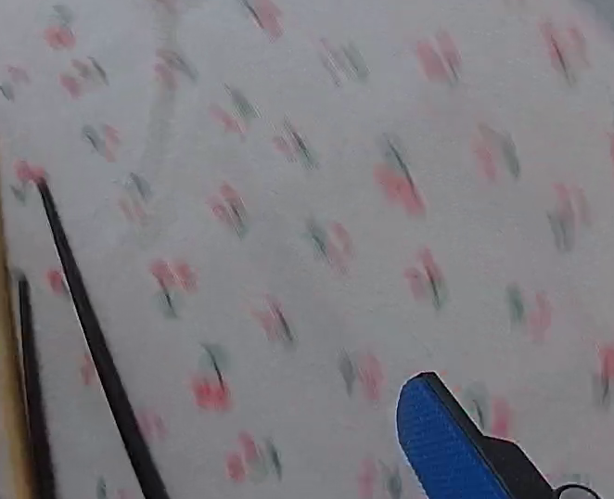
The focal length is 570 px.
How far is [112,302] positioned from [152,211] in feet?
0.12

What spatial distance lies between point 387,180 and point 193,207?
0.213ft

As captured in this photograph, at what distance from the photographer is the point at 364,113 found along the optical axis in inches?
7.09

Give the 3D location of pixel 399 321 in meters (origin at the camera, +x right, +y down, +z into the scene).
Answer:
(0.028, 0.021, 0.171)

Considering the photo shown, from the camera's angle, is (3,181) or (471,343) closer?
(471,343)

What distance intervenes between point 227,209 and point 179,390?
0.06 m

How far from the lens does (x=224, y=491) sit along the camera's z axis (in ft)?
0.57

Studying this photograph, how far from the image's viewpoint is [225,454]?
17.6 cm

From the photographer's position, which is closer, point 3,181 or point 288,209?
point 288,209

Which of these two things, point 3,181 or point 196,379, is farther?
point 3,181

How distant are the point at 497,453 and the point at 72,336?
6.15 inches

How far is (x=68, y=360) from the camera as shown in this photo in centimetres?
19.2

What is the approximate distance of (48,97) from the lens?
0.682 feet

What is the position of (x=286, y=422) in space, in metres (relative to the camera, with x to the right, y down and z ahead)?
(-0.005, 0.054, 0.174)

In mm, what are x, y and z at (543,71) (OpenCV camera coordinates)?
(79, -55, 168)

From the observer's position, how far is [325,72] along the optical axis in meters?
0.18

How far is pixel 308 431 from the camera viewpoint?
0.17 m

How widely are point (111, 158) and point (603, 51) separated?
0.18 m

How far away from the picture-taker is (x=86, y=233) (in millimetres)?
197

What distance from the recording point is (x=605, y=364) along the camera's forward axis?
6.10 inches
